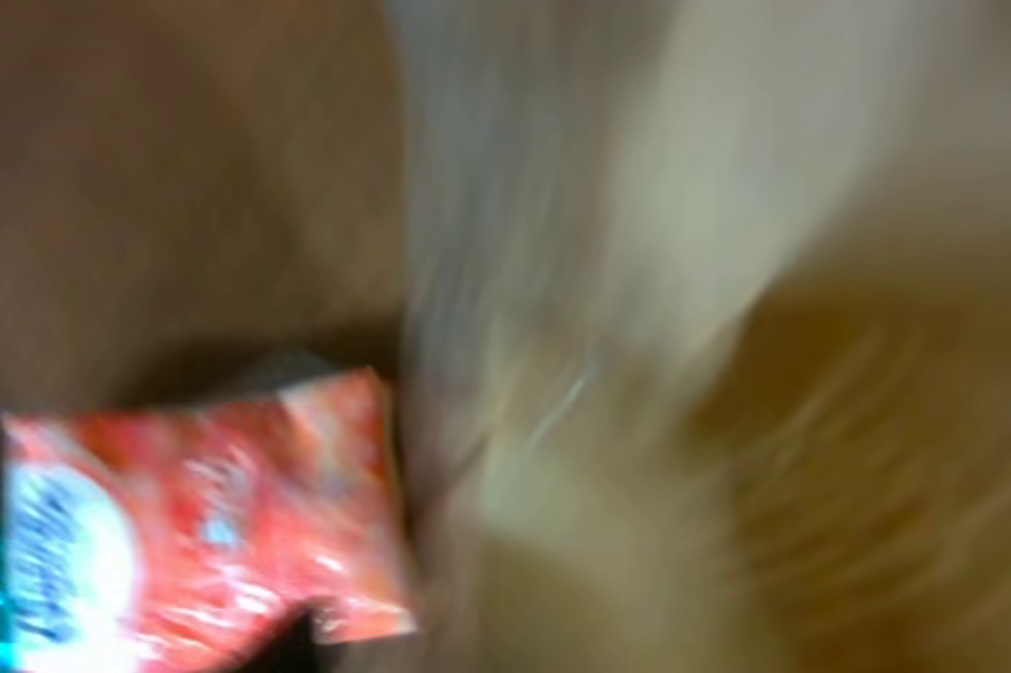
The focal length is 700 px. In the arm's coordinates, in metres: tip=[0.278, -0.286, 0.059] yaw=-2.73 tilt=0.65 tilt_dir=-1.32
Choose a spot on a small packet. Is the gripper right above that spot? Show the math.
Small packet: at (203, 519)
Going straight down, the gripper lands at: (475, 585)
Offset right in the picture ≈ -0.056 m
Offset up in the picture ≈ 0.014 m
Picture right, in the arm's axes = (cos(yaw), sin(yaw)) = (cos(-2.73), sin(-2.73)) = (-0.916, -0.400)
Picture up, in the arm's axes = (-sin(yaw), cos(yaw)) = (0.400, -0.916)
Move = offset right × picture right + offset up × picture up = -0.056 × (-0.916, -0.400) + 0.014 × (0.400, -0.916) = (0.057, 0.010) m
Goal = tip + move = (0.278, -0.286) + (0.057, 0.010) = (0.335, -0.276) m
Distance to move = √(0.057² + 0.010²) = 0.058 m
Lined up (within 0.02 m)? 0.058 ≥ 0.02, so no
